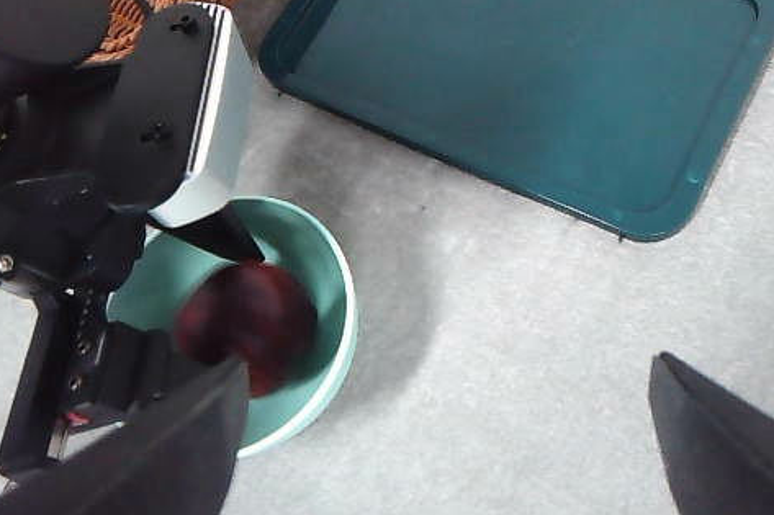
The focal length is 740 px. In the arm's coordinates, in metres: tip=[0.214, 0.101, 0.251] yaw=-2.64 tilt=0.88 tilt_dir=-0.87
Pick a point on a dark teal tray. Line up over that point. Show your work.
Dark teal tray: pixel (575, 66)
Where the gripper would land: (563, 509)
Gap right in the image ≈ 0.021 m
Gap up in the image ≈ 0.223 m
Image right, in the arm's axes = (cos(yaw), sin(yaw)) = (cos(-2.64), sin(-2.64)) = (-0.877, -0.481)
Image up, in the arm's axes = (-sin(yaw), cos(yaw)) = (0.481, -0.877)
Move = gap right · image right + gap up · image up = 0.021 · (-0.877, -0.481) + 0.223 · (0.481, -0.877) = (0.089, -0.206) m
Target = tip + move = (0.214, 0.101) + (0.089, -0.206) = (0.303, -0.105) m
Length of the move = √(0.089² + (-0.206)²) = 0.224 m
Lined up before moving (within 0.02 m)? 0.224 ≥ 0.02, so no
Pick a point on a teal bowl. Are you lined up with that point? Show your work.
Teal bowl: pixel (171, 268)
Where the gripper would land: (563, 509)
Gap right in the image ≈ -0.182 m
Gap up in the image ≈ 0.107 m
Image right, in the arm's axes = (cos(yaw), sin(yaw)) = (cos(-2.64), sin(-2.64)) = (-0.877, -0.481)
Image up, in the arm's axes = (-sin(yaw), cos(yaw)) = (0.481, -0.877)
Move = gap right · image right + gap up · image up = -0.182 · (-0.877, -0.481) + 0.107 · (0.481, -0.877) = (0.211, -0.006) m
Target = tip + move = (0.214, 0.101) + (0.211, -0.006) = (0.425, 0.095) m
Length of the move = √(0.211² + (-0.006)²) = 0.211 m
Lined up (within 0.02 m)? 0.211 ≥ 0.02, so no
